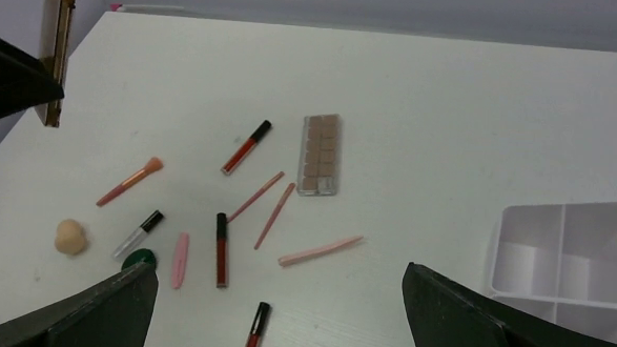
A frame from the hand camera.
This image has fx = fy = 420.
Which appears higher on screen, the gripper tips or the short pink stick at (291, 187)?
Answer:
The short pink stick at (291, 187)
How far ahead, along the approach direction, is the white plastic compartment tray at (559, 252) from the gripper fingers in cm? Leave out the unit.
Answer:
12.5
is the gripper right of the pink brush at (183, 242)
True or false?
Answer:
True
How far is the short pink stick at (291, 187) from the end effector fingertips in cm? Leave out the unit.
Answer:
41.4
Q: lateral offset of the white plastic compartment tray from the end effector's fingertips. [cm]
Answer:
right: 24.3
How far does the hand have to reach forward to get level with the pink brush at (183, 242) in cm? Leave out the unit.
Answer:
25.2
